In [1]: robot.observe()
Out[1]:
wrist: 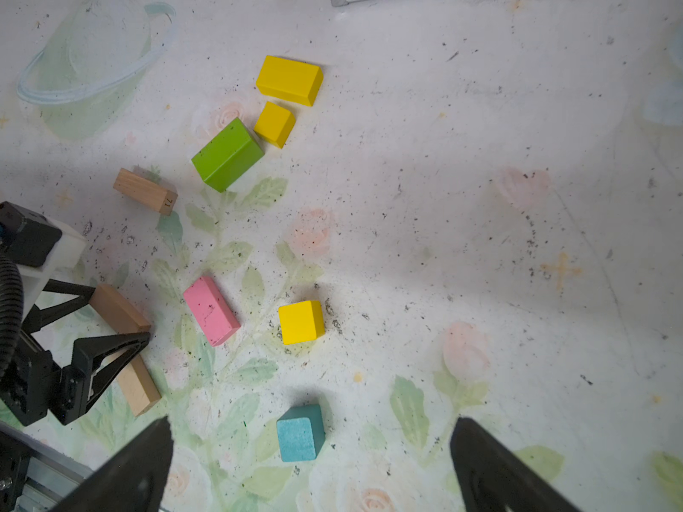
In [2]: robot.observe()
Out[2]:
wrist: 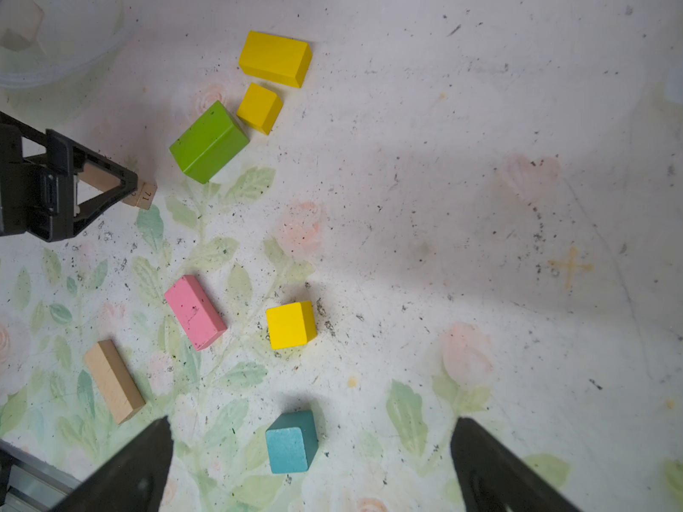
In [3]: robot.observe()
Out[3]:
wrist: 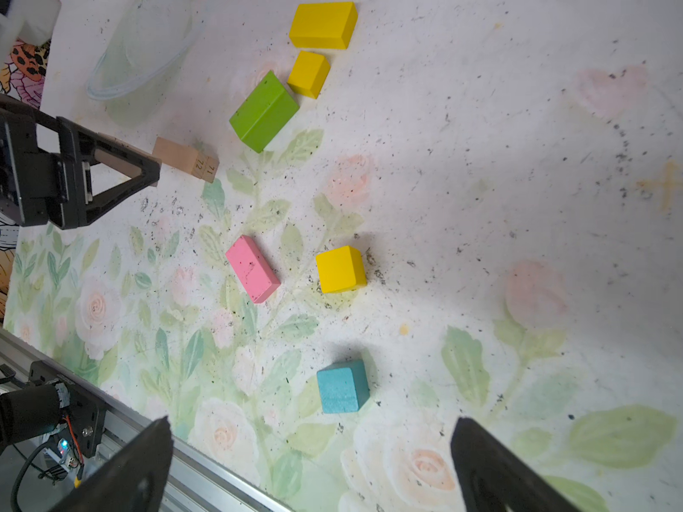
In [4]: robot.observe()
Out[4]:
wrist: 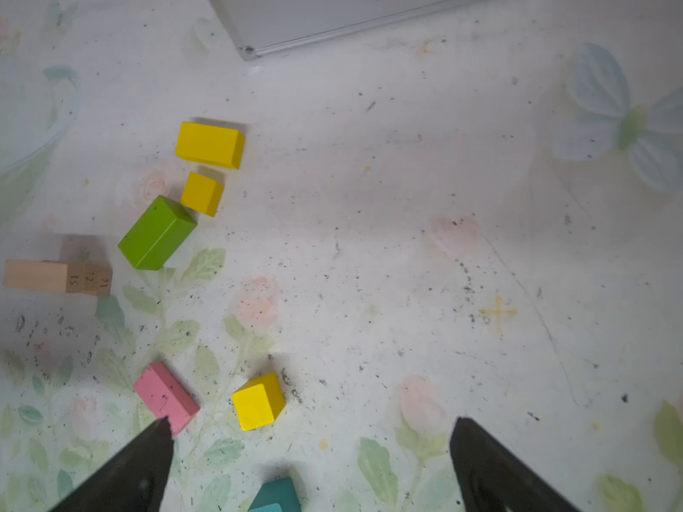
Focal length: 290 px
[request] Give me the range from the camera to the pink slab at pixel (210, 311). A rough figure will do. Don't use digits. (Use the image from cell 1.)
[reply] Twenty-eight centimetres
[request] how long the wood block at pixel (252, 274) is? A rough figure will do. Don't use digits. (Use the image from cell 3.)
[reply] Six centimetres
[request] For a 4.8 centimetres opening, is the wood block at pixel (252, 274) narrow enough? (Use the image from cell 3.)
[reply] Yes
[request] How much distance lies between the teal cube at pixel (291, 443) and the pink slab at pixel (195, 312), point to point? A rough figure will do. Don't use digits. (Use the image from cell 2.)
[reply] Thirteen centimetres
